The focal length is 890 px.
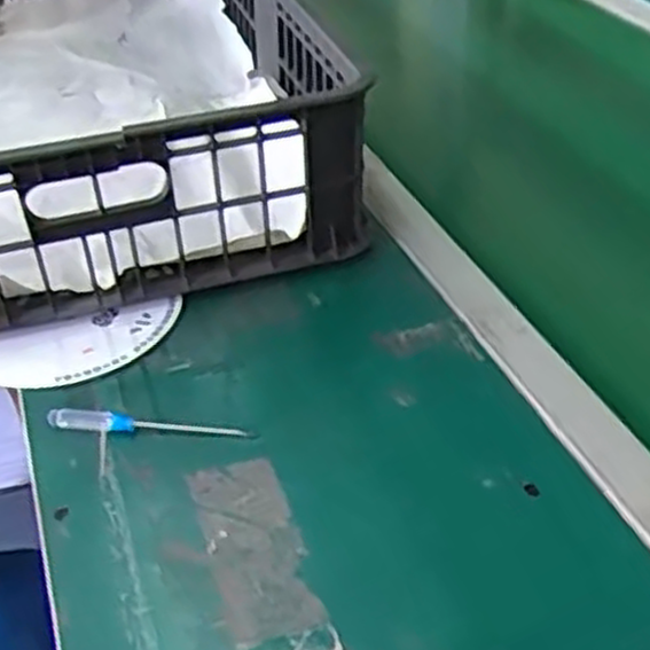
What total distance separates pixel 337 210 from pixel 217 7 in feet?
1.452

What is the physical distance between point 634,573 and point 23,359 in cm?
40.5

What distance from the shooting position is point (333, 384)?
571 mm

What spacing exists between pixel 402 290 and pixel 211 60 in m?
0.491

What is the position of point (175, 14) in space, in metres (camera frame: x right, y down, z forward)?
(-0.171, -0.355, 1.012)

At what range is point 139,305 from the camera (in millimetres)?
639

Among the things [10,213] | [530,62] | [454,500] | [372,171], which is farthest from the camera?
[530,62]

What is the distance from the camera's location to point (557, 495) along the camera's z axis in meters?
0.501

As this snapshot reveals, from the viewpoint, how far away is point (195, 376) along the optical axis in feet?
1.928

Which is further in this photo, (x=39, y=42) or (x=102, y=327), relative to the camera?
(x=39, y=42)

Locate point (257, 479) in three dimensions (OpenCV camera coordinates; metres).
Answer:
(-0.039, 0.090, 0.511)

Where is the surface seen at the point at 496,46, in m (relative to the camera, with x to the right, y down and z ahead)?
(0.309, -0.502, 1.623)

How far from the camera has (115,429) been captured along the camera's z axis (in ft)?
1.793

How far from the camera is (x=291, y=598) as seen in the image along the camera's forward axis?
45.1 cm

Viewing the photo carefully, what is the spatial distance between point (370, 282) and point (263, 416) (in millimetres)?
159

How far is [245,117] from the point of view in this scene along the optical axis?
22.93 inches

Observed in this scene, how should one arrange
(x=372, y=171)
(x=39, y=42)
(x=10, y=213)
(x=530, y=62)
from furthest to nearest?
(x=530, y=62) → (x=39, y=42) → (x=372, y=171) → (x=10, y=213)

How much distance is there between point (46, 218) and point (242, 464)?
21.9 centimetres

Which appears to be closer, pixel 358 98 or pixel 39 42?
pixel 358 98

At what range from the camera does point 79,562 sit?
18.51 inches

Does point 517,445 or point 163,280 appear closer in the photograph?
point 517,445

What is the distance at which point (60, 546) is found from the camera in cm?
48.1

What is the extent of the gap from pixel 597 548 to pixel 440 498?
3.41 inches
